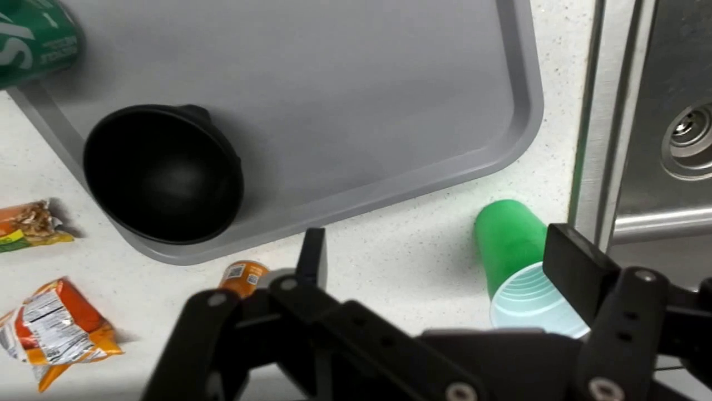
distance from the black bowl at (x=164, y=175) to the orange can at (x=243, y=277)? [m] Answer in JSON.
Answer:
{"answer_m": 0.127}
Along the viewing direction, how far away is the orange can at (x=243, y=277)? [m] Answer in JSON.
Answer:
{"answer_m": 0.416}
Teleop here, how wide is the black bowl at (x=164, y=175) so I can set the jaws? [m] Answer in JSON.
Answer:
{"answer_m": 0.122}
